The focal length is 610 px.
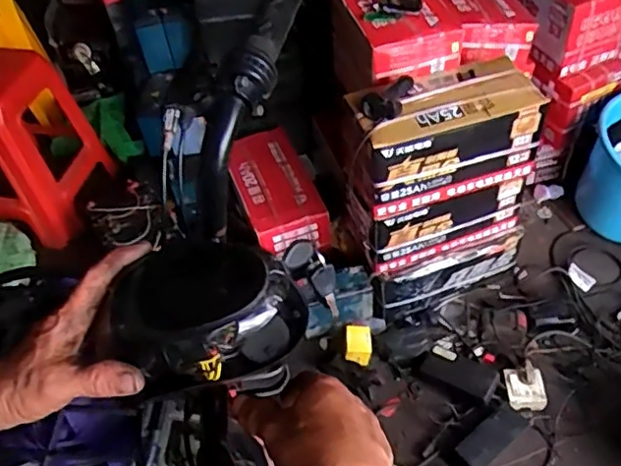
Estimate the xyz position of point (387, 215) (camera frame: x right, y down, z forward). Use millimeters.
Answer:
(163, -36, 1280)

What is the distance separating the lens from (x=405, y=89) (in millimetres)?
1214

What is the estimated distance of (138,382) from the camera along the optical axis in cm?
41.4

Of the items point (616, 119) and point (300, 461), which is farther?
point (616, 119)

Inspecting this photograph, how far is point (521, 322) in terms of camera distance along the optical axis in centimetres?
143.7

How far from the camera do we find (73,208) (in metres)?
1.679

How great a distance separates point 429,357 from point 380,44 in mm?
707

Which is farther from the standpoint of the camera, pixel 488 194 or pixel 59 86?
pixel 59 86

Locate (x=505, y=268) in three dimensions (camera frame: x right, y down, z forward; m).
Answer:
(0.498, 0.092, 1.535)

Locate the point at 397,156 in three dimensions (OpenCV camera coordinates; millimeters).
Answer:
(167, -146, 1165)

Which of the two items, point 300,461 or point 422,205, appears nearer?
point 300,461

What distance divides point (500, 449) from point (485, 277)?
438mm

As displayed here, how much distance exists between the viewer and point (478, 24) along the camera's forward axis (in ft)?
4.451

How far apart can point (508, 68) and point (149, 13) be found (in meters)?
0.933

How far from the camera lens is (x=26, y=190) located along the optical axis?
160.1 cm

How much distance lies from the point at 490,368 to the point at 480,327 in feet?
0.385

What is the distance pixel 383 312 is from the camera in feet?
4.931

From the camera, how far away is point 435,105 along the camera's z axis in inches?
46.72

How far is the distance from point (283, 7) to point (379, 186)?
0.717 meters

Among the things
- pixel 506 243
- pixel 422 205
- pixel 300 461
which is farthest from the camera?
pixel 506 243

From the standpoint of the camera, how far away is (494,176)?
129.2 centimetres

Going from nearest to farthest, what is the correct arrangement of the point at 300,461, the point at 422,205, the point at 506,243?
the point at 300,461
the point at 422,205
the point at 506,243

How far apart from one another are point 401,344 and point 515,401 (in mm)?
281
